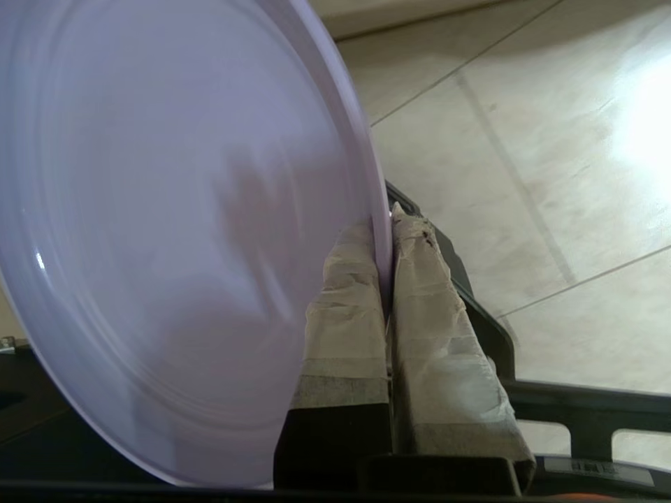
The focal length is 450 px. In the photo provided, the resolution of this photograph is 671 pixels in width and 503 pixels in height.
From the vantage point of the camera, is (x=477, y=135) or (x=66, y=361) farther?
(x=477, y=135)

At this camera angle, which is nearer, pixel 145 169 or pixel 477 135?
pixel 145 169

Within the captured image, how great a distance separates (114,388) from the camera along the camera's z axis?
19.6cm

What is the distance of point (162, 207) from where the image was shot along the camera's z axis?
0.188m

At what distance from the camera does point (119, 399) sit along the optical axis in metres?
0.195

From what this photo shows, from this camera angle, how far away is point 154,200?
0.188m

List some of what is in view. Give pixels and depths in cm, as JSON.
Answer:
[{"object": "tiled floor", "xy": [596, 175], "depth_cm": 55.6}, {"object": "plate", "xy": [163, 231], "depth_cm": 19.1}]

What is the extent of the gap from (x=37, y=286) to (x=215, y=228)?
86mm

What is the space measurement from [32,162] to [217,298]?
0.094 metres

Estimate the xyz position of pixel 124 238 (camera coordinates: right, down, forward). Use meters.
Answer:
(-0.091, -0.006, 0.197)

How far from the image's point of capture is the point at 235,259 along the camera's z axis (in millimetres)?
181

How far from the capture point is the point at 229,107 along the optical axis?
0.157 meters

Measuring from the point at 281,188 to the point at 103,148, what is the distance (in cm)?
8.2

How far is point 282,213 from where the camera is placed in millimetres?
161

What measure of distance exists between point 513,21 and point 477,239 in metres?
0.281

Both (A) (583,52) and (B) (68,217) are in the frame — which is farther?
(A) (583,52)

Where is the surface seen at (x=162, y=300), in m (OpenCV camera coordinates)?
(-0.075, 0.022, 0.198)

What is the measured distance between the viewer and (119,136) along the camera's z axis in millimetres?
181
